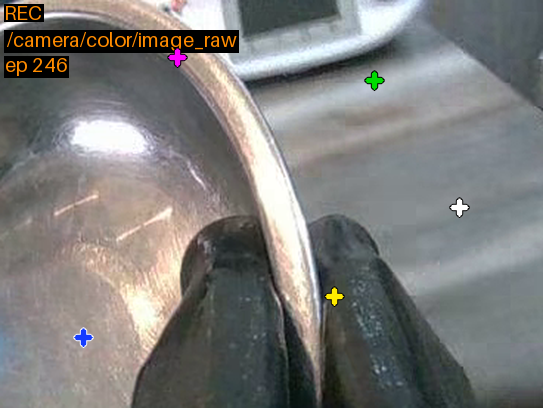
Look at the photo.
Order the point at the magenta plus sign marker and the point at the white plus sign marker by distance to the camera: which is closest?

the point at the magenta plus sign marker

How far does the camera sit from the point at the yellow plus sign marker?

7.3 cm

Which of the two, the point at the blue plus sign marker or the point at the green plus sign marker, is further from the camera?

the point at the green plus sign marker

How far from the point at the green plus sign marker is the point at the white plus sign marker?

21.7 cm

